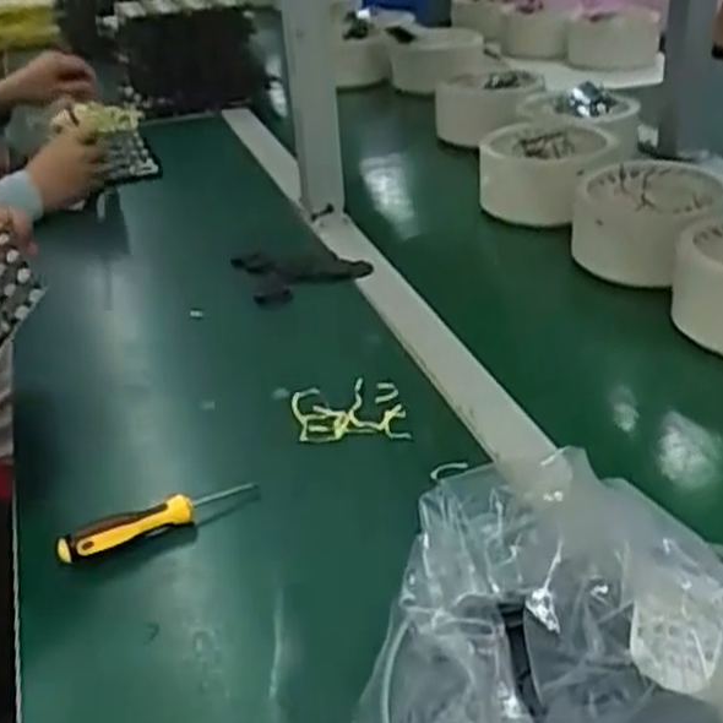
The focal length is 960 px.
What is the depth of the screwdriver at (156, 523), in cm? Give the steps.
Edge pixels: (55, 551), (256, 486)
True size across the view: about 12.6 cm
Size in pixels = sqrt((256 - 55)^2 + (551 - 486)^2) = 211 px
Depth = focal length * true size / size in pixels = 960 * 12.6 / 211 = 57.3 cm
